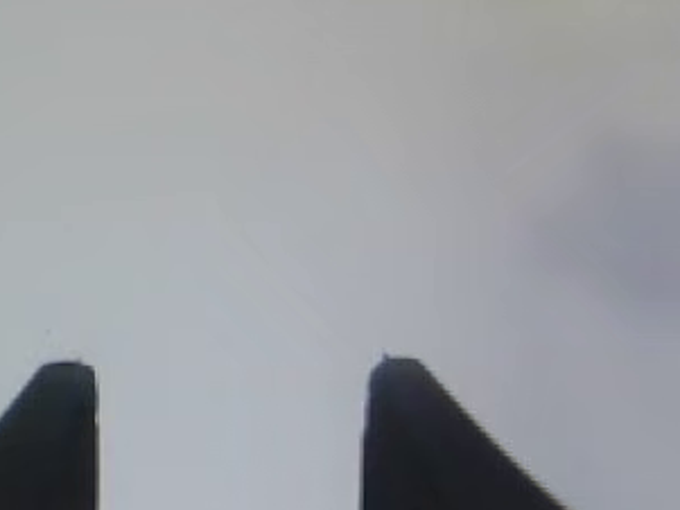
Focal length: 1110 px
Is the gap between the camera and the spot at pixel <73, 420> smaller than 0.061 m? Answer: No
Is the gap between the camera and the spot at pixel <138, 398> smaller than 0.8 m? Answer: Yes
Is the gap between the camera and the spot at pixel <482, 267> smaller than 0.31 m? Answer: No
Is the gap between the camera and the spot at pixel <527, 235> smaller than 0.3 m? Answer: No
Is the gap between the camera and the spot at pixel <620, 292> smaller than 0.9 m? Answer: Yes
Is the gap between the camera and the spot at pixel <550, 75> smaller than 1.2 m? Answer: Yes
